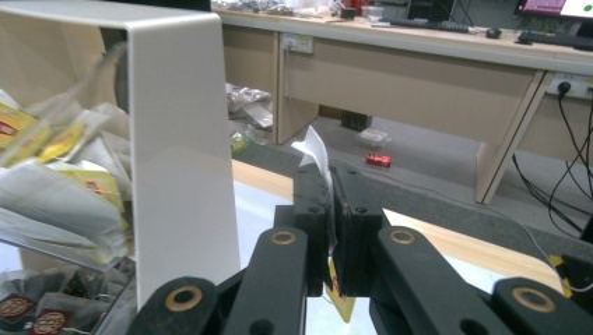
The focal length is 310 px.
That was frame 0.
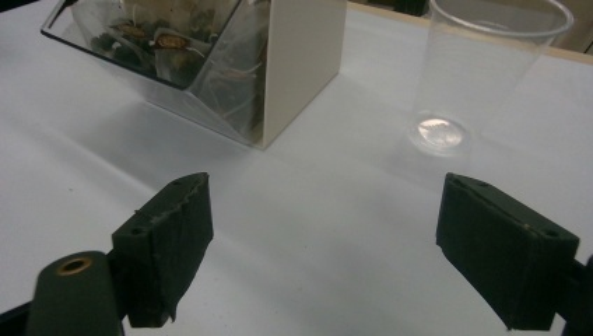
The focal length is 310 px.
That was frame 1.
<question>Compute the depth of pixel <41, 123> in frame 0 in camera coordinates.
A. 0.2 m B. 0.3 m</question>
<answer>A. 0.2 m</answer>
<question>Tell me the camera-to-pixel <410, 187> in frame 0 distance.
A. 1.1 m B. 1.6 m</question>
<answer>B. 1.6 m</answer>
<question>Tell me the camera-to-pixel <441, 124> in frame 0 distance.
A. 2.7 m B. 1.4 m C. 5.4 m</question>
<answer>B. 1.4 m</answer>
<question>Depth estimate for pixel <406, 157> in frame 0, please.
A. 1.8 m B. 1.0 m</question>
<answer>A. 1.8 m</answer>
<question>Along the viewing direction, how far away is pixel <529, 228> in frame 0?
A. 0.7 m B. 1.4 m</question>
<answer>B. 1.4 m</answer>
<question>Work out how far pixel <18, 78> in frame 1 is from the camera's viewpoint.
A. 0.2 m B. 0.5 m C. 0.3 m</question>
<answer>C. 0.3 m</answer>
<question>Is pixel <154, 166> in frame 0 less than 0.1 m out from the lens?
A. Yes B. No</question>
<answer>B. No</answer>
